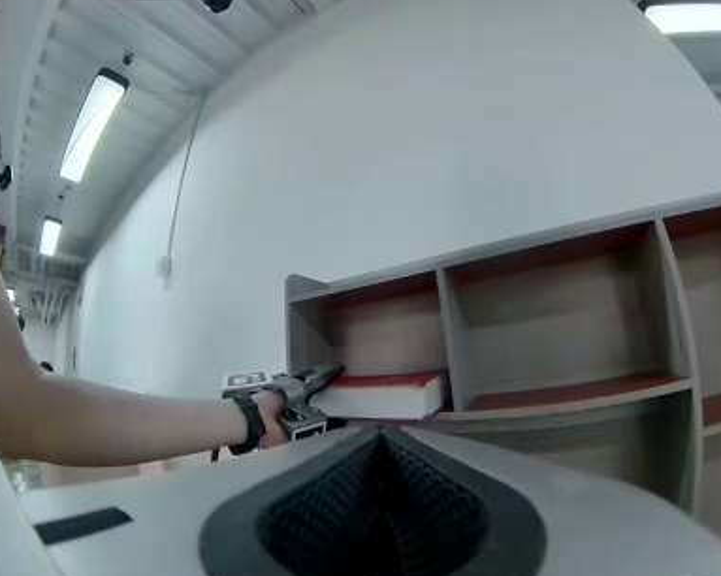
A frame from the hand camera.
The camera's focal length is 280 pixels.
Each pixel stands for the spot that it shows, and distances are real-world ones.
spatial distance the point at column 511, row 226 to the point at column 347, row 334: 406 millimetres
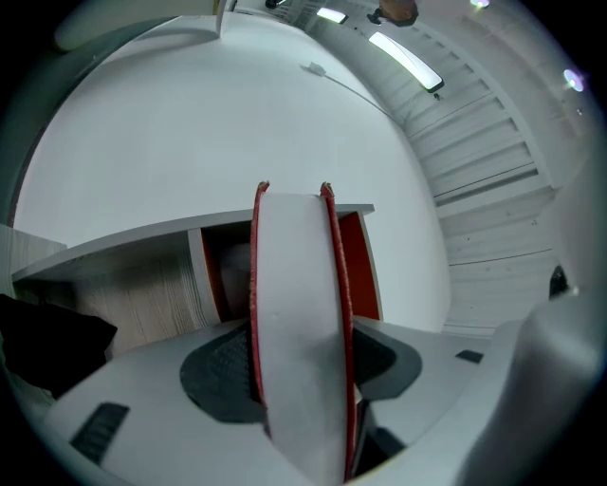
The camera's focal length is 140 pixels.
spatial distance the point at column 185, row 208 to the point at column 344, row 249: 291 millimetres
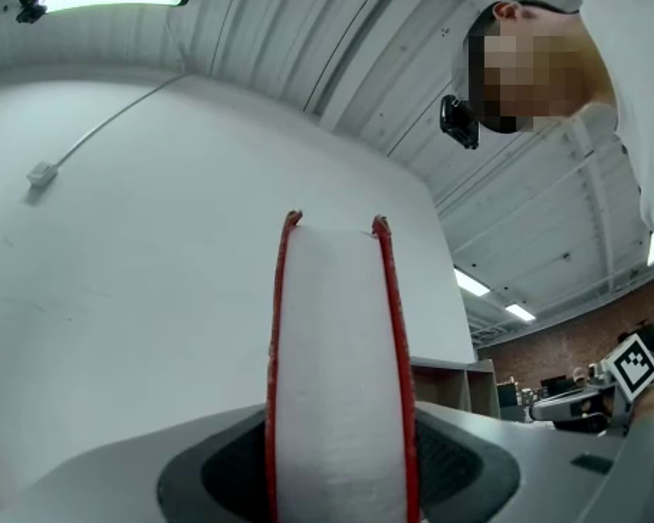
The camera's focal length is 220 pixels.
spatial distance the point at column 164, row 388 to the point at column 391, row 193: 1423 millimetres
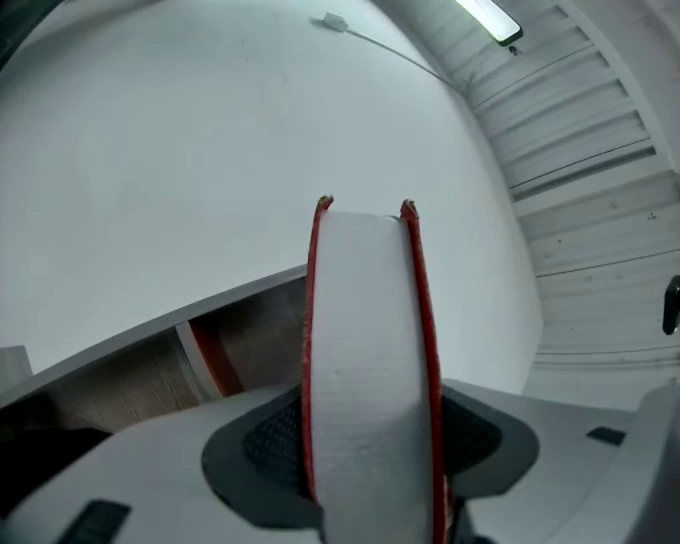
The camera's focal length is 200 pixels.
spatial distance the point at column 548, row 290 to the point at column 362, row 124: 1735 millimetres
